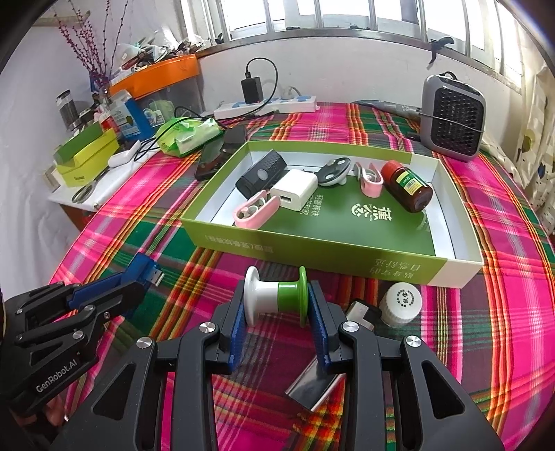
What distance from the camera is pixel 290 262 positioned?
15.5 centimetres

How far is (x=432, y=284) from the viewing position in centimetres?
12.4

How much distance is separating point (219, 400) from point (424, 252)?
186mm

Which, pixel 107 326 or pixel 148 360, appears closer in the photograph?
pixel 148 360

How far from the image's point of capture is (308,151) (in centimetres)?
23.3

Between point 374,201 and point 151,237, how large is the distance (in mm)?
236

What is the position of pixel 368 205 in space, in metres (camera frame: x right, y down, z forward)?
(0.089, -0.026, 0.190)

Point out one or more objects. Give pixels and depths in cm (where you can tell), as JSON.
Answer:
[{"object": "white charger", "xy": [295, 189], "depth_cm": 18.8}, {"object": "white bottle", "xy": [400, 304], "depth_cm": 10.9}, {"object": "power strip", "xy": [298, 105], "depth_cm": 40.8}, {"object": "brown bottle", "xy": [408, 185], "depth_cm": 16.5}, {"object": "grey heater", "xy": [451, 117]}, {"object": "black case", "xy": [260, 173], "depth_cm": 21.1}]

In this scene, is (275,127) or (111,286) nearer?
(111,286)

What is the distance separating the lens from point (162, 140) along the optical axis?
0.346 m

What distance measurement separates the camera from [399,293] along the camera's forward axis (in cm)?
11.4

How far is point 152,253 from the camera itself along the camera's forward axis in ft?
0.622

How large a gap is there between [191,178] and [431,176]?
310 mm

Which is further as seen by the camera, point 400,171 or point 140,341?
point 400,171

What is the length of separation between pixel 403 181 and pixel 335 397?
7.16 inches

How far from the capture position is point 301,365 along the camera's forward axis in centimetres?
11.0

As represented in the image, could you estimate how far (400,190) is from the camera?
17.6cm

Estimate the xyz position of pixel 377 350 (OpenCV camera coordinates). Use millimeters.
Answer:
(36, 42, 62)
